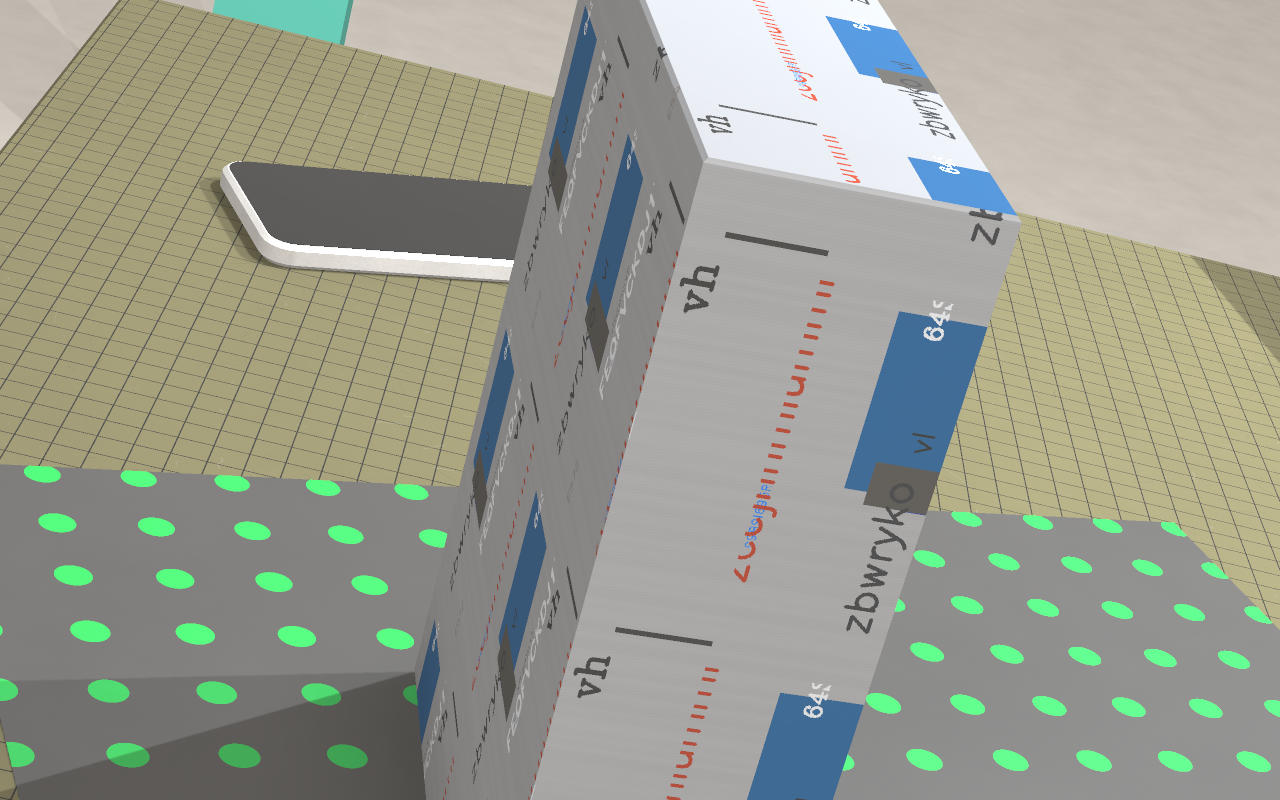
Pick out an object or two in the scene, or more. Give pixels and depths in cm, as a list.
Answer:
- phone [378, 220]: 88.6 cm

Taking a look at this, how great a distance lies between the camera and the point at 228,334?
0.80 m

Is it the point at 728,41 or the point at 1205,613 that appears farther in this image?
the point at 1205,613

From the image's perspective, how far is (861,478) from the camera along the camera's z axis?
46.6 centimetres

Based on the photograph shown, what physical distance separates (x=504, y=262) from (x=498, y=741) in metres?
0.37

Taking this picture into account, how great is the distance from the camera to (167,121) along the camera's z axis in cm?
94.3

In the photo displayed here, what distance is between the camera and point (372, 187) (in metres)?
0.91

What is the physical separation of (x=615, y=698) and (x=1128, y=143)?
3.02 m

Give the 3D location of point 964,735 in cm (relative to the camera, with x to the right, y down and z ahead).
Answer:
(8.4, 8.7, 68.9)

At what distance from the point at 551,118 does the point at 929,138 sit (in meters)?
0.14

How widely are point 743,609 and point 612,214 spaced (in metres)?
0.08

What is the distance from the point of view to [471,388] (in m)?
0.81

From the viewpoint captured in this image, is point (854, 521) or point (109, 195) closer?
point (854, 521)

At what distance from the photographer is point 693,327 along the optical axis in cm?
44.9

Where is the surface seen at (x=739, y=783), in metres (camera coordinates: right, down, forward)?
(0.018, 0.071, 0.491)

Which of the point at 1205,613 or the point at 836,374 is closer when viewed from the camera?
the point at 836,374

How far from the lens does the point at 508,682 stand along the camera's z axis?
52.7 cm

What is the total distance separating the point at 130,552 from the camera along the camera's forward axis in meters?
0.67
